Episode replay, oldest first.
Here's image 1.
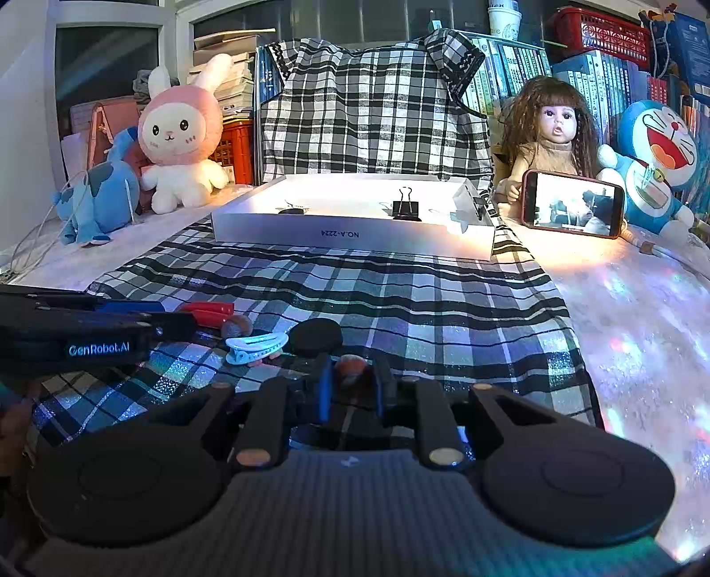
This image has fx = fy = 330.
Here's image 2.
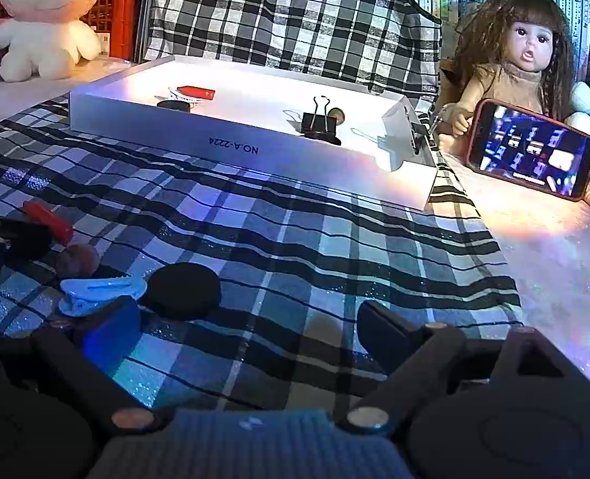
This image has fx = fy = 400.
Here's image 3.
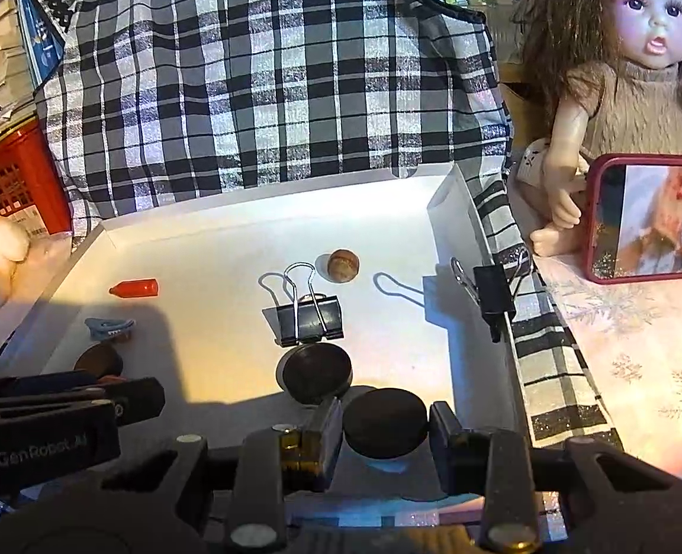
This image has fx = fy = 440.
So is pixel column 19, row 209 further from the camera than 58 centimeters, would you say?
nope
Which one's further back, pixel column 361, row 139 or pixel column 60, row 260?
pixel column 60, row 260
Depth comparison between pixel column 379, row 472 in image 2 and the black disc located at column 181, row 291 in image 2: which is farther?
black disc located at column 181, row 291 in image 2
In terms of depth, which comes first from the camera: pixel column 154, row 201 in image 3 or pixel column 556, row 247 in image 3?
pixel column 556, row 247 in image 3
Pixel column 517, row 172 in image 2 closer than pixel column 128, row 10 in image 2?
yep
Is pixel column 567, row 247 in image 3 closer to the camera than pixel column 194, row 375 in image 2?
nope
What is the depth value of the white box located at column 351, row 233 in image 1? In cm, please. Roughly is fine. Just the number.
32
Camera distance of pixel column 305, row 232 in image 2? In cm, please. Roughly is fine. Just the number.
24
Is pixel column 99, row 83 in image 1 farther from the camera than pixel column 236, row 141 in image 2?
yep
